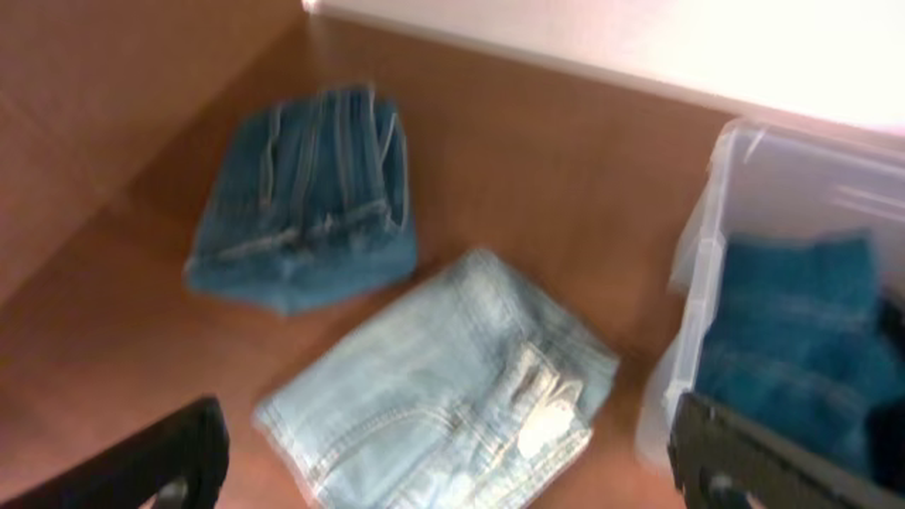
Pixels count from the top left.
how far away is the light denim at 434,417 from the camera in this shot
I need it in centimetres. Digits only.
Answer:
35.7
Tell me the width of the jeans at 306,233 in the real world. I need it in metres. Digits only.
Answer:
0.201
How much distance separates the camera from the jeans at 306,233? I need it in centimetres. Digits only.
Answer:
41.9
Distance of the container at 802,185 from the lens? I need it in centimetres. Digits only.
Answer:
38.9
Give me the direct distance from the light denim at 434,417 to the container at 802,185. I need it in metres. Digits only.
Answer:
0.366
